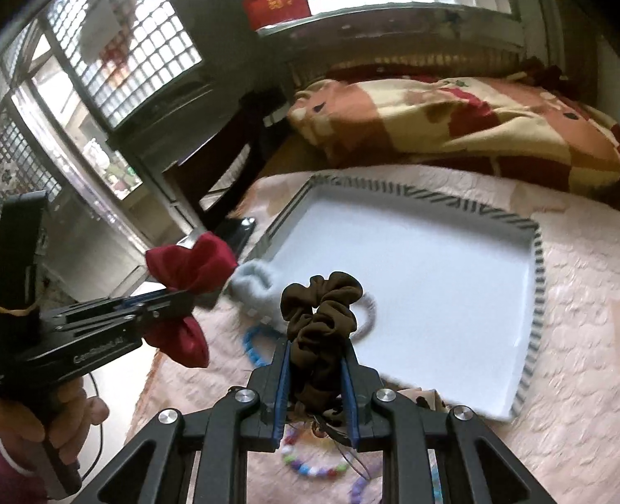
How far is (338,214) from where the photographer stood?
351 millimetres

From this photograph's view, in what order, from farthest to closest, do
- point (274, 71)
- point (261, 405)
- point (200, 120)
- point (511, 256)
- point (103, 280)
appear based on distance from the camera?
point (103, 280), point (200, 120), point (274, 71), point (511, 256), point (261, 405)

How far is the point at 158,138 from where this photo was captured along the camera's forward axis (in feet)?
2.651

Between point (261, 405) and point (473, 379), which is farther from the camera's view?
point (473, 379)

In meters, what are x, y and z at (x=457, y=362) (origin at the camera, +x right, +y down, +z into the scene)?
(0.136, 0.097, 0.189)

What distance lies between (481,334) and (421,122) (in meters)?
0.280

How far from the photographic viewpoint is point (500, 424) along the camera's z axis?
0.137 metres

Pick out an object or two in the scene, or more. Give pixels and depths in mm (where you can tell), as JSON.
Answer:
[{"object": "bow", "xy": [191, 266], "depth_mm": 188}, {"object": "blue bead bracelet", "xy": [251, 348]}, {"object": "grey fluffy scrunchie", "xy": [253, 288], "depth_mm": 259}, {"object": "brown scrunchie", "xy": [321, 315], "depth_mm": 106}, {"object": "patterned blanket", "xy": [451, 113], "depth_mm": 287}, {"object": "tray", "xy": [534, 286]}]

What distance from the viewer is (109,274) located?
1611 mm

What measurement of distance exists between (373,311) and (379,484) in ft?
0.561

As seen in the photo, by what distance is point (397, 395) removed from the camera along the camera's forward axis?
7.1 centimetres

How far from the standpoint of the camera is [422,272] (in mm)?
258

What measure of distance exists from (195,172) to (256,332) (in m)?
0.340

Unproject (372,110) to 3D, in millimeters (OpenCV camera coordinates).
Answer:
(90, -207, 322)

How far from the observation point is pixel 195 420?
6.2 cm

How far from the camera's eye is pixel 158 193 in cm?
109.1

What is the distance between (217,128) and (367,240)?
709 millimetres

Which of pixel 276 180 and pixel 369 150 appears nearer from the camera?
pixel 369 150
